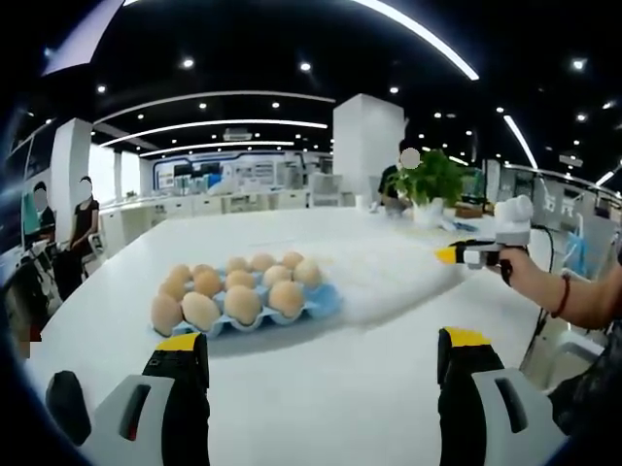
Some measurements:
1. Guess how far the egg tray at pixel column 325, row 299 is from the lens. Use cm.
Depth: 25.1 centimeters.
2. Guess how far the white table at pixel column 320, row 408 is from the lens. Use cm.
Depth: 12.6 centimeters.
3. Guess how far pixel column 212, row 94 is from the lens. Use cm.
Depth: 288.3 centimeters.
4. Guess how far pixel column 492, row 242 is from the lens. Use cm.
Depth: 28.1 centimeters.
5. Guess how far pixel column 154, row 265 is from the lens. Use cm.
Depth: 36.8 centimeters.
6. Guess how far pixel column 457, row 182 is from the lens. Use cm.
Depth: 73.0 centimeters.
